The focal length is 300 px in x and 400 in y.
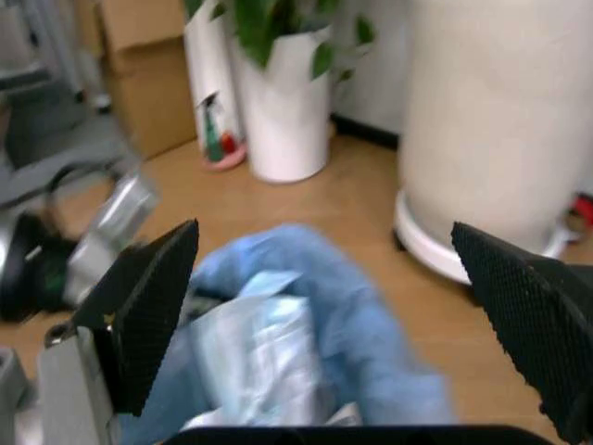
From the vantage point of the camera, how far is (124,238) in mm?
244

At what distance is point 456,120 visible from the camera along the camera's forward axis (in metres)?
0.596

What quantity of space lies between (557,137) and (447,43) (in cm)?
23.6

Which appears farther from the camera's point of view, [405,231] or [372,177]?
[372,177]

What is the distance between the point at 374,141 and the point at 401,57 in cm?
29.9

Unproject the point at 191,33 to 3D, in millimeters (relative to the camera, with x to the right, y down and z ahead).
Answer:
(-446, -618, 1300)

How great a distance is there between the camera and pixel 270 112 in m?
1.103

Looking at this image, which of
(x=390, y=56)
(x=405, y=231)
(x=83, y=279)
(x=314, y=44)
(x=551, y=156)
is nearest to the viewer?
(x=83, y=279)

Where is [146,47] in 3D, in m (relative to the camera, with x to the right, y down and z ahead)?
(-0.647, -0.579, 1.313)

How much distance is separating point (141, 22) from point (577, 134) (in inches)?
57.08

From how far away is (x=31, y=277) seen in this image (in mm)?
216

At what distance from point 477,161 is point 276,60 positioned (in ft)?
2.215

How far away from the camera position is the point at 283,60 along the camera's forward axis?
1.011 m

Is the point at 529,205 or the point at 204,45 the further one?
the point at 204,45

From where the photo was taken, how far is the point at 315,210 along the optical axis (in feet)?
3.537

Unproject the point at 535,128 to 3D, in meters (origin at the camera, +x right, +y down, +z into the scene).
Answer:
(0.436, -0.128, 0.537)

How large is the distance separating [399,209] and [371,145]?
60.6cm

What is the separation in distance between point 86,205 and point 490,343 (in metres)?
1.447

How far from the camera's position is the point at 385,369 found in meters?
0.177

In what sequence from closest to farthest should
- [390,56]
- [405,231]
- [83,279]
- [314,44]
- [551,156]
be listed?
[83,279] → [551,156] → [405,231] → [314,44] → [390,56]

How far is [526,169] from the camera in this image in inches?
22.41

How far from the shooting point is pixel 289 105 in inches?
42.62

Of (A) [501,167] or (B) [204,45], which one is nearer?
(A) [501,167]
